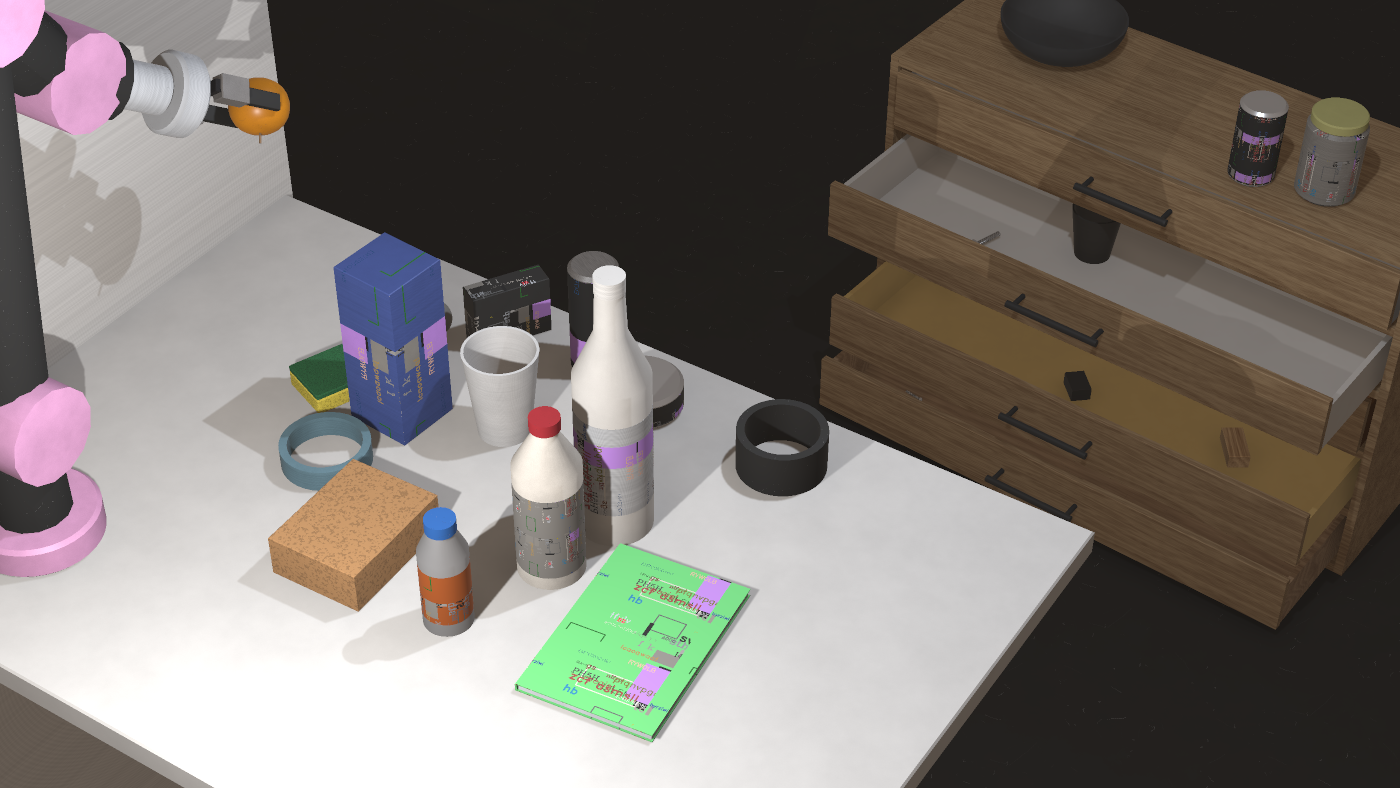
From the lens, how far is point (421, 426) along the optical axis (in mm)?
2359

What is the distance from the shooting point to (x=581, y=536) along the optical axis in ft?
7.138

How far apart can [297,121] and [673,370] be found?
7.152 ft

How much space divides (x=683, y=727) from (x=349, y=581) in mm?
345

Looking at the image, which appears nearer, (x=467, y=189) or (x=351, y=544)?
(x=351, y=544)

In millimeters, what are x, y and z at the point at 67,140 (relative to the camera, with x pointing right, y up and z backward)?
(-641, 257, -2339)

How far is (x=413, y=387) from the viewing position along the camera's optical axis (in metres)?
2.320

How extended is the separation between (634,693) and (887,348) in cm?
158.9

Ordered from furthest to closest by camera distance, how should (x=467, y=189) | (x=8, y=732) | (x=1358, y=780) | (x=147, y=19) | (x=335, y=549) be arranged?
1. (x=467, y=189)
2. (x=1358, y=780)
3. (x=8, y=732)
4. (x=147, y=19)
5. (x=335, y=549)

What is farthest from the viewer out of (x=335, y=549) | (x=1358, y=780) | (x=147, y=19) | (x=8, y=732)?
(x=1358, y=780)

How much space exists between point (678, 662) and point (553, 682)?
0.380 ft

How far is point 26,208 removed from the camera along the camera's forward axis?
2.027 metres

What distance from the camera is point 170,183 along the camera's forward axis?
2.501 metres

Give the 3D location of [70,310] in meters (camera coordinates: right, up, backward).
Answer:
(-0.664, 0.088, -2.437)

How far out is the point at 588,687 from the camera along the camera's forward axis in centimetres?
208.7

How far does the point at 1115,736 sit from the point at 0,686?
1.513m

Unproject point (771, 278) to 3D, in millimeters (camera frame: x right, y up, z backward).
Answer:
(124, 201, -4015)

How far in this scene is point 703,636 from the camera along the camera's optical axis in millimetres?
2136

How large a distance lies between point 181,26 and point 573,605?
767mm

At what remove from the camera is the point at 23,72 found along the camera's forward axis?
203.1 cm

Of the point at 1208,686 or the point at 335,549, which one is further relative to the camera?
the point at 1208,686

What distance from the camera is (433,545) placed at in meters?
2.084

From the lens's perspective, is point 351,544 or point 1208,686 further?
point 1208,686
